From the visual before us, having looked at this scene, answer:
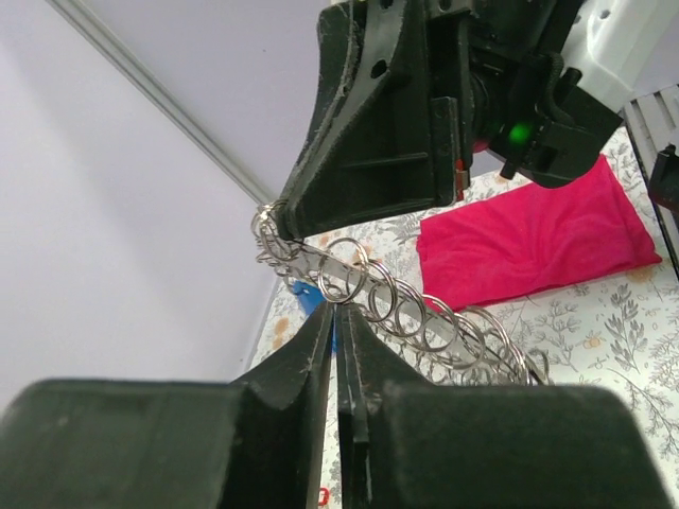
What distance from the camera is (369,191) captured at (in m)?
0.175

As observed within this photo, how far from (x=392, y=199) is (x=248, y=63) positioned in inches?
26.70

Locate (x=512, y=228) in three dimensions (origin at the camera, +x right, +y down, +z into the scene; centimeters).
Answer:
(26.1, -4.9, 62.8)

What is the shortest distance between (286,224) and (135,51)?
2.685 ft

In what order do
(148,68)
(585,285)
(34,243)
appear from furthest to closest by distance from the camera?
1. (148,68)
2. (34,243)
3. (585,285)

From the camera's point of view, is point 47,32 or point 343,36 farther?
point 47,32

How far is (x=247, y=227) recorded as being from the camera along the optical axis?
0.960 metres

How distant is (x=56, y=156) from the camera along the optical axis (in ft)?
2.142

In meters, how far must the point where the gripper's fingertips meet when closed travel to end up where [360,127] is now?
0.075

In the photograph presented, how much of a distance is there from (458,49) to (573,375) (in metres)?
0.422

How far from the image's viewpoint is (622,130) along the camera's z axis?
0.635 metres

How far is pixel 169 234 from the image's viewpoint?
2.590 ft

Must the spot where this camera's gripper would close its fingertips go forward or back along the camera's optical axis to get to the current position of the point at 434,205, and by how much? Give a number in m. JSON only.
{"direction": "forward", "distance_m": 0.043}

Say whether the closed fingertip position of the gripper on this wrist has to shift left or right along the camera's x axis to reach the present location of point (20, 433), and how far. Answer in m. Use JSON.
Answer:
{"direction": "left", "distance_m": 0.021}

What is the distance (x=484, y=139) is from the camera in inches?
9.97

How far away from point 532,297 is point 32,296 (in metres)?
0.705

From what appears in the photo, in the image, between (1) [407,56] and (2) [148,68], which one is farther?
(2) [148,68]

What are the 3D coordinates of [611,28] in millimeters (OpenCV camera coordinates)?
(164, -142, 249)

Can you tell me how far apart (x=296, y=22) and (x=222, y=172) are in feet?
1.238

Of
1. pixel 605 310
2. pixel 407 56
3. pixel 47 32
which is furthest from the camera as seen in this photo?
pixel 47 32

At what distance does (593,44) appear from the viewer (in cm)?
25.4

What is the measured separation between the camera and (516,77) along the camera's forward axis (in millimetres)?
255

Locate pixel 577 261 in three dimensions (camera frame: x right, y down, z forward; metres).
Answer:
(0.307, 0.001, 0.533)

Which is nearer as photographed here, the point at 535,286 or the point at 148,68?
the point at 535,286

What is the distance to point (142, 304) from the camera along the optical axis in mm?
717

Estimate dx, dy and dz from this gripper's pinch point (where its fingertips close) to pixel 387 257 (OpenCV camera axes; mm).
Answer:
(90, -25, 635)

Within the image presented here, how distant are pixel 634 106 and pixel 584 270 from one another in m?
0.329
